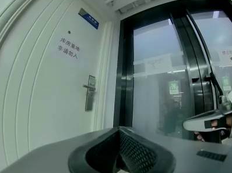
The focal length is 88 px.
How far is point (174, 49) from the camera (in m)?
0.904
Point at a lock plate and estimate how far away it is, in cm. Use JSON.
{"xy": [89, 93], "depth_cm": 79.5}
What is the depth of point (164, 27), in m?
1.053
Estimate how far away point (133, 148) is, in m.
0.076
